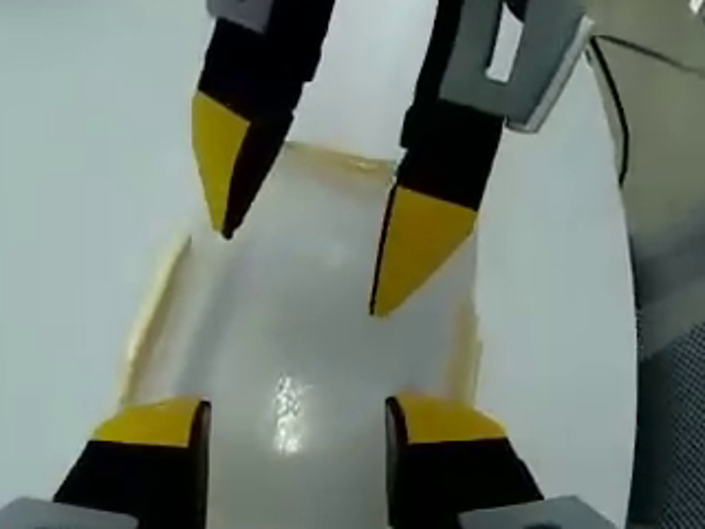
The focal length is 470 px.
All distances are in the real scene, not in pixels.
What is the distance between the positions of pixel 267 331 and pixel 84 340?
9.8 cm

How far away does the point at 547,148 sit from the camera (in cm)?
30.1

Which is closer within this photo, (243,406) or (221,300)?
(243,406)

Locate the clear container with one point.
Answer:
(300,386)

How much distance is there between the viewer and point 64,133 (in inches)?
10.63

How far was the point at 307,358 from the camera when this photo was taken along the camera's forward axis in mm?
226

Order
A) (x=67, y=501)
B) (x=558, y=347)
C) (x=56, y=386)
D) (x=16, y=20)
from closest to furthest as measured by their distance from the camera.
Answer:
1. (x=67, y=501)
2. (x=56, y=386)
3. (x=558, y=347)
4. (x=16, y=20)

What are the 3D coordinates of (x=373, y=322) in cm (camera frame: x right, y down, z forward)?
(1.1, 3.0, 23.7)

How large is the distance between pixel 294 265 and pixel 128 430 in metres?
0.161

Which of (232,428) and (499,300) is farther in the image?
(499,300)

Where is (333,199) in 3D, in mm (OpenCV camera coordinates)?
(-11, -37, 267)

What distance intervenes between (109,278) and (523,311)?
0.744 ft

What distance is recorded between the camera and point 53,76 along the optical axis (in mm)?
293

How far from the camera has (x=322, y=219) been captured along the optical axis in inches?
10.26

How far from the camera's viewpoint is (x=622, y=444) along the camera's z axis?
0.705 feet

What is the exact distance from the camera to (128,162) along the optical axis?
264mm

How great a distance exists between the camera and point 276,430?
0.209 metres

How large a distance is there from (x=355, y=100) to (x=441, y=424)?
0.251 m
